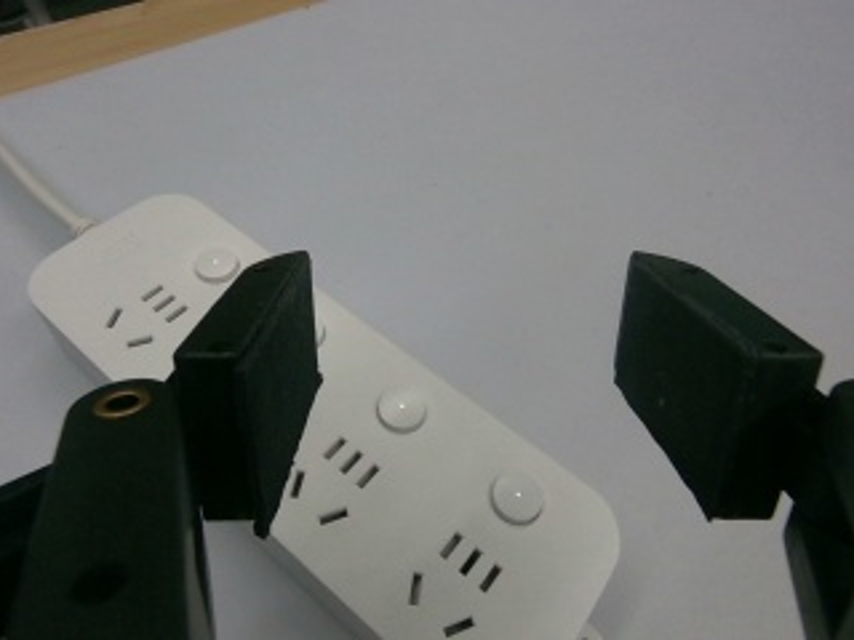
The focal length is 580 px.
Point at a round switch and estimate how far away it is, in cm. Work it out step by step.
Position in the image: (516, 492)
Endpoints: (492, 498), (543, 498)
Apparent size = 543 - 492 = 51 px
True size ≈ 1.4 cm
Depth = focal length * true size / apparent size = 580 * 1.4 / 51 = 15.9 cm
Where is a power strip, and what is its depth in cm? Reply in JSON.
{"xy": [449, 540], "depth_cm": 15.2}
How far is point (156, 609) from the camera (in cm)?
4.7
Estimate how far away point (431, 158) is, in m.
0.296
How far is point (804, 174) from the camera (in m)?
0.313
